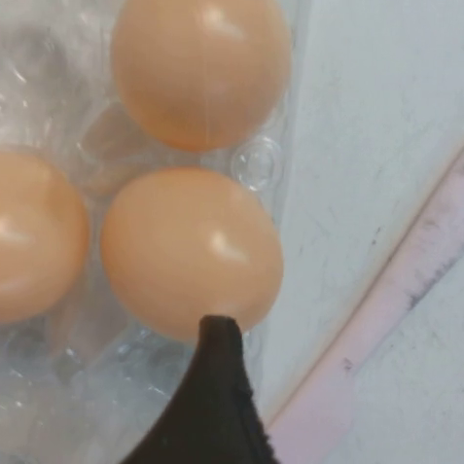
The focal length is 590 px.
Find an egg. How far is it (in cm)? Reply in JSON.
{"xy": [192, 252], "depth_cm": 13.8}
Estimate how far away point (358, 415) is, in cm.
20.1
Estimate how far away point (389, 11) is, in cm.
17.2
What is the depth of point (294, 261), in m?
0.189
